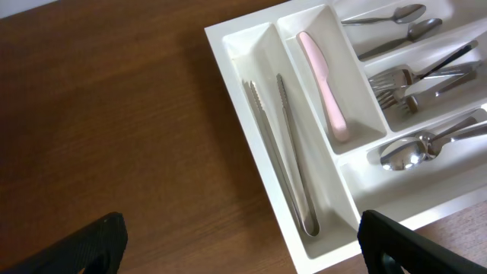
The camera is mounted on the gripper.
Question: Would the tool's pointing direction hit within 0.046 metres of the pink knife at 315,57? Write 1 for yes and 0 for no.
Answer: 0

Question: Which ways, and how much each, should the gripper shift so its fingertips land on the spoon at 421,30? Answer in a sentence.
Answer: The spoon at 421,30 is 0.276 metres right, 0.054 metres up and 0.344 metres forward.

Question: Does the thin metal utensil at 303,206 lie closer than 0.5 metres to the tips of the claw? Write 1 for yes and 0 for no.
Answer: 1

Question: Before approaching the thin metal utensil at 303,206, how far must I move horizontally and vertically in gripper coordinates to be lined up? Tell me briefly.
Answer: Go 0.082 metres right and 0.164 metres down.

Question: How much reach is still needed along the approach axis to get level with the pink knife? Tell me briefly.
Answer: Estimated 0.316 metres.

